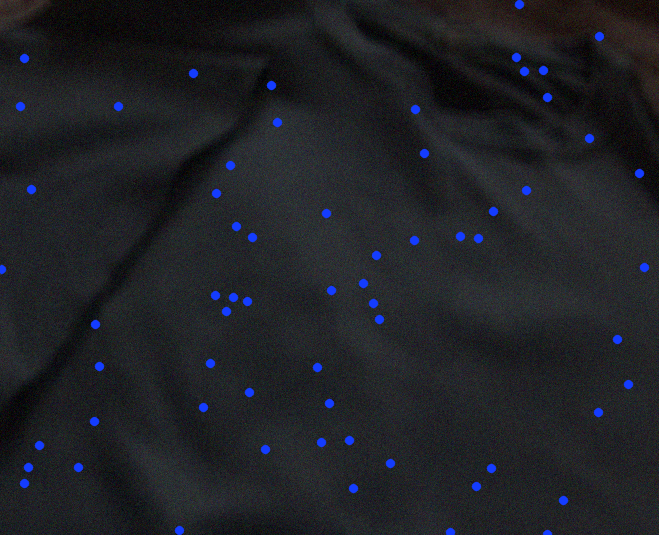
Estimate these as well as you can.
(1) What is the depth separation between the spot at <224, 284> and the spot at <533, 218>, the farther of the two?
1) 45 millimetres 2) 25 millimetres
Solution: 1
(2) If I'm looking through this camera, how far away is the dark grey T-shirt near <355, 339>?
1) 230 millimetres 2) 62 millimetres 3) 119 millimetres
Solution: 1
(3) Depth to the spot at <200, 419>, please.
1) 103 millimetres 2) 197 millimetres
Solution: 2
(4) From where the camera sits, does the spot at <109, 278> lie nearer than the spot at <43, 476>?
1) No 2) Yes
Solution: 1
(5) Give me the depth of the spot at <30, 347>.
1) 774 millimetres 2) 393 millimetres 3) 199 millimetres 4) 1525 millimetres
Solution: 3
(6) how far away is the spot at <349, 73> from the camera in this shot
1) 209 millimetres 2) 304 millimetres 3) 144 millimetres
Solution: 2
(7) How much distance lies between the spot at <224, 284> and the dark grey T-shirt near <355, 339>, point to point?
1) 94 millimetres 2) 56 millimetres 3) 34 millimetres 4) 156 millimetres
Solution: 2
